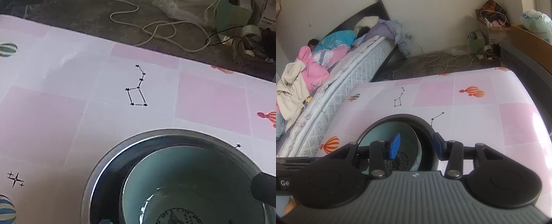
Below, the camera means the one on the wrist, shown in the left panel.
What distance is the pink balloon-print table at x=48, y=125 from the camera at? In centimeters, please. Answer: 30.6 cm from the camera.
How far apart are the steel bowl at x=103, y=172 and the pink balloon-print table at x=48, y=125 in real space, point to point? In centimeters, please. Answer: Estimated: 11.3 cm.
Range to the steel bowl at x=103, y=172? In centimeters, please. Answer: 22.4 cm, roughly.
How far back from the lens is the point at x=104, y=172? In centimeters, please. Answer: Estimated at 22.4 cm.
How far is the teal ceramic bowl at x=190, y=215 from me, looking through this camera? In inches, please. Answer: Its depth is about 9.6 in.
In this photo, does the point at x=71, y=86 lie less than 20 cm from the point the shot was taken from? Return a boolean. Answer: False
